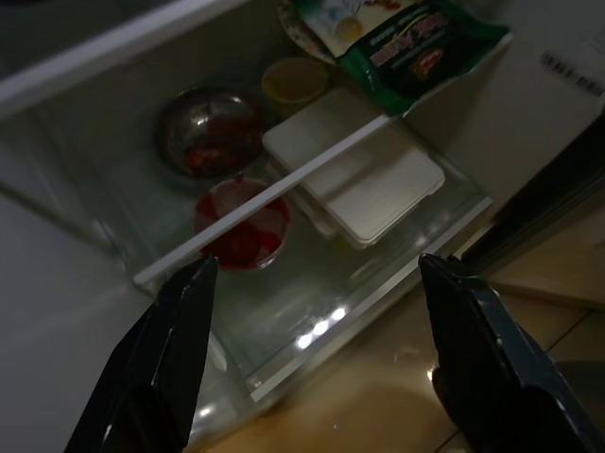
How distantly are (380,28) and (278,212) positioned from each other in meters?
0.22

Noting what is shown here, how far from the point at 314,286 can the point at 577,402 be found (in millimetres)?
476

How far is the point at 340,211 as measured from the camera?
0.42 meters

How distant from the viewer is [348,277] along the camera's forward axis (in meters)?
0.53

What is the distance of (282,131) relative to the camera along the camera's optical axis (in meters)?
0.44

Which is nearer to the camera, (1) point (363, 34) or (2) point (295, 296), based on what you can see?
(1) point (363, 34)

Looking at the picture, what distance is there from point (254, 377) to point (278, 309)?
0.09m

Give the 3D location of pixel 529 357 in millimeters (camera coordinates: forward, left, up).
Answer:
(67, -39, -23)

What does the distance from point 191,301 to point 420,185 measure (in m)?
0.39

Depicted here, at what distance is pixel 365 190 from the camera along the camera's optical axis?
437 millimetres

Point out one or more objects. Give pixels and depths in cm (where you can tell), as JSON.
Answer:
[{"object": "metal bowl", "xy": [209, 127], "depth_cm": 51.8}, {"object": "red-filled bowl", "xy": [243, 226]}, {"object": "flat white lidded container", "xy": [363, 175], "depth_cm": 44.3}, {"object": "small yellow cup", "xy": [294, 79]}]

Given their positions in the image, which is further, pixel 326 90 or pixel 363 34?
pixel 326 90

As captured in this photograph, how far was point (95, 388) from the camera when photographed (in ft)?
0.21

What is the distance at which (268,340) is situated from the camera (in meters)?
0.49

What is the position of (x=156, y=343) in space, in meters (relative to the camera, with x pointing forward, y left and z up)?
(0.072, 0.028, -0.022)

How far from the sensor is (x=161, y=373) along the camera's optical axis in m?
0.07

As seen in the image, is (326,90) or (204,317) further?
(326,90)

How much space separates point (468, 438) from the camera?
0.08m
